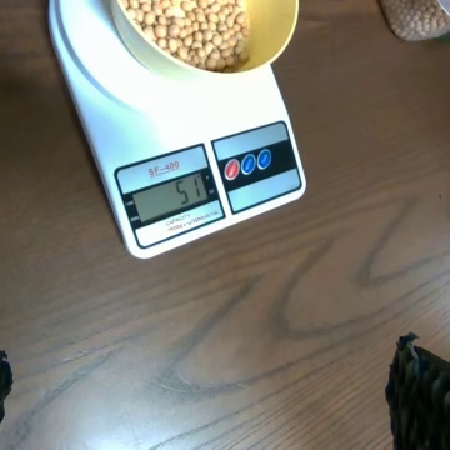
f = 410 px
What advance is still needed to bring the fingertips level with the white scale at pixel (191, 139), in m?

0.209 metres

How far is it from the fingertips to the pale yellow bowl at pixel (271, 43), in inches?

8.9 inches

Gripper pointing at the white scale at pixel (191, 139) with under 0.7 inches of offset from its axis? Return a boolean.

true

